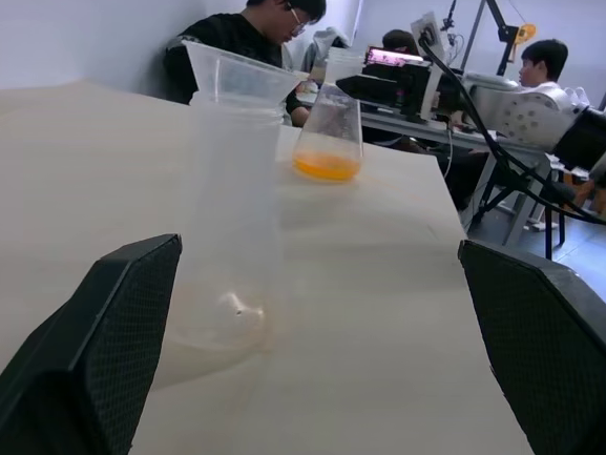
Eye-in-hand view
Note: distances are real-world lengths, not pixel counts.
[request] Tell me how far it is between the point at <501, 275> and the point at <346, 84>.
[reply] approx. 394 mm
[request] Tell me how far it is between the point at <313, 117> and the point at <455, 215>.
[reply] approx. 216 mm
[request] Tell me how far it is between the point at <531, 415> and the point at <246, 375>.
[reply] approx. 166 mm
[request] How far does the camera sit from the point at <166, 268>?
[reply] approx. 89 mm
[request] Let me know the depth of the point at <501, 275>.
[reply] approx. 84 mm
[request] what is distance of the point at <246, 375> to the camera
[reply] approx. 216 mm
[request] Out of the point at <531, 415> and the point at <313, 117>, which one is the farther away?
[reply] the point at <313, 117>
